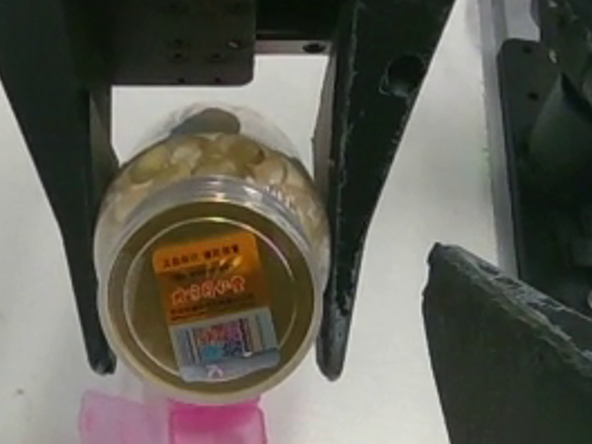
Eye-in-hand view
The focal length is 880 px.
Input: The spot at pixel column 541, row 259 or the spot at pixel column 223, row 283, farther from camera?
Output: spot at pixel column 541, row 259
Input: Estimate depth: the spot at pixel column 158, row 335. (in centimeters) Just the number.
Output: 15.6
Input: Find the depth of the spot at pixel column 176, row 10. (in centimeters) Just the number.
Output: 19.8
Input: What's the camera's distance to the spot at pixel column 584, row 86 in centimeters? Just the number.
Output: 39.9
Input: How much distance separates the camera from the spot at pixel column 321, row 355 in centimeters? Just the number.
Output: 21.0
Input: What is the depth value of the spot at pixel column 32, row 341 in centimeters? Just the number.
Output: 39.0
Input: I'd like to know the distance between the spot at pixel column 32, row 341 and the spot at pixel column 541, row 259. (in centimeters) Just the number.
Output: 24.9
